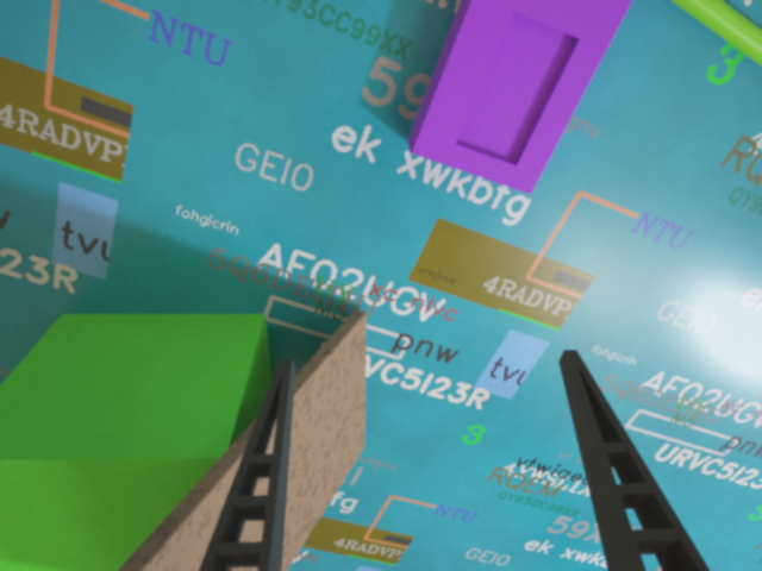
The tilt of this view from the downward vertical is 31 deg.
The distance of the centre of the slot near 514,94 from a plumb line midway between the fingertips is 56 mm.
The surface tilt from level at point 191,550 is 64 deg.
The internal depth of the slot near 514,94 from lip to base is 3 mm.
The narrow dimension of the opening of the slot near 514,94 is 27 mm.
